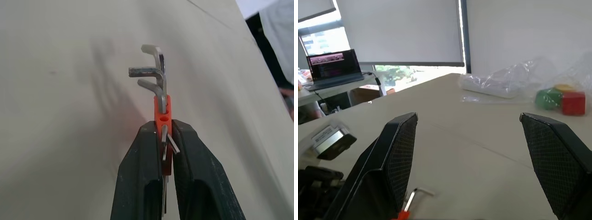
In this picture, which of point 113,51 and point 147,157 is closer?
point 147,157

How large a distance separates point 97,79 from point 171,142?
0.065 metres

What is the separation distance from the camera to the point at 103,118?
108 mm

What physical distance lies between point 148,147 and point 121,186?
0.058ft

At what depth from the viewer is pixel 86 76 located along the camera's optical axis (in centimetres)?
11.1

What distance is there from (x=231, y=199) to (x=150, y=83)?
0.203 feet

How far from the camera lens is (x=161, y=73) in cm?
9.1

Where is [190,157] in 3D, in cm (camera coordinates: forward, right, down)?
(6.7, 1.6, 1.7)

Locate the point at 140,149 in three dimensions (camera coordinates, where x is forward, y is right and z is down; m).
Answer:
(0.070, -0.002, 0.015)

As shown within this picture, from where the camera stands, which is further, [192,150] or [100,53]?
[100,53]

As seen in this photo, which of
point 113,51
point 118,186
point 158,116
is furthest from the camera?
point 113,51

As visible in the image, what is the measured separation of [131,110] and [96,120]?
0.027 metres

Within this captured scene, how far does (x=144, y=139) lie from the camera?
7.5cm

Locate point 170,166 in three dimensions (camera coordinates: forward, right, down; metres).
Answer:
(0.085, 0.011, 0.026)

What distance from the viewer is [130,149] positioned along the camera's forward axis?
7.3cm

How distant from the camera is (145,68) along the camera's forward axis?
0.092 meters

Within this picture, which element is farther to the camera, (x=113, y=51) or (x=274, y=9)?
(x=274, y=9)

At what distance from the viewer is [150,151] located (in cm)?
6.9

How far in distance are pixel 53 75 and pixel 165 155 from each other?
7.3 cm

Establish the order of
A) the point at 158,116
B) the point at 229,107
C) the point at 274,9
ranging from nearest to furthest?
1. the point at 158,116
2. the point at 229,107
3. the point at 274,9

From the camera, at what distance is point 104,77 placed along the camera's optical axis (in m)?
0.118

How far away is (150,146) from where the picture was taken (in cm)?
7.2

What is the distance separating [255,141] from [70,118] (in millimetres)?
247
